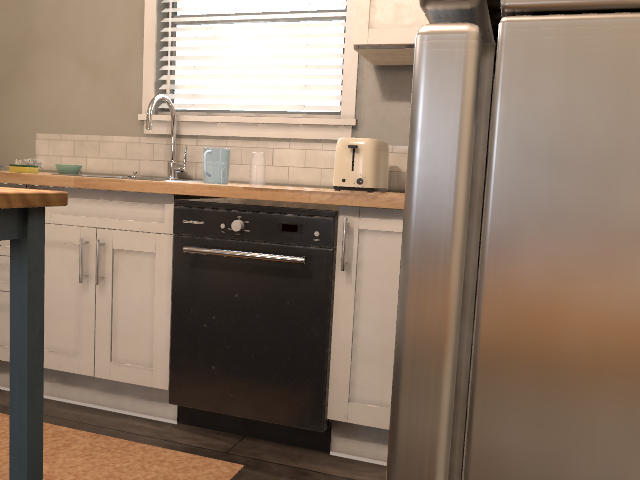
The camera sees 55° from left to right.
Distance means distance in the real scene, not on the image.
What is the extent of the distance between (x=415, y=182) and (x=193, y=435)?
1966 millimetres

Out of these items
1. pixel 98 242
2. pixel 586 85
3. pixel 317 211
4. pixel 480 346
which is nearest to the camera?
pixel 586 85

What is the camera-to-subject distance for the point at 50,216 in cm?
234.3

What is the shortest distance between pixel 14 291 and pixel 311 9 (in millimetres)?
1972

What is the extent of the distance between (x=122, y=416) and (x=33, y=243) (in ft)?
4.673

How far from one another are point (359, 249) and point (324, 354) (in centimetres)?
36.8

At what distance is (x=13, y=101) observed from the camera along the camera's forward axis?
3.077 m

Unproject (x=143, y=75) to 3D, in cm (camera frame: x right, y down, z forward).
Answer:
(-81.2, -75.7, 281.6)

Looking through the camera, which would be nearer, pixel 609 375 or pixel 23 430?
pixel 609 375

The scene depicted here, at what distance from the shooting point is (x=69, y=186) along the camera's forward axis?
2256 millimetres

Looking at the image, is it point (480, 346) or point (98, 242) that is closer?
point (480, 346)

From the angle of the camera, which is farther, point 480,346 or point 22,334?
point 22,334

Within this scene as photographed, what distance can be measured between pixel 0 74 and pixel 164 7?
0.960 meters

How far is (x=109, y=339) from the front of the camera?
7.550 ft

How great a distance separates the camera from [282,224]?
2.027 meters

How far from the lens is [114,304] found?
2.292 meters

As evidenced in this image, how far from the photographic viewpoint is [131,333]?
2.278 meters

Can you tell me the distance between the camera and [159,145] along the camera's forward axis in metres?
2.832

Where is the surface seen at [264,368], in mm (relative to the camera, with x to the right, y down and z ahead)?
(-190, 440, 2094)

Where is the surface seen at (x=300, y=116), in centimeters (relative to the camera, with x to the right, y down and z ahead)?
(-8.4, -52.9, 262.3)

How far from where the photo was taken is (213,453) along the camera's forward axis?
6.847ft

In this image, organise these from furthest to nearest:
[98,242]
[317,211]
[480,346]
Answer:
[98,242]
[317,211]
[480,346]

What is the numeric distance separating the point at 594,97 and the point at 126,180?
195.2 cm
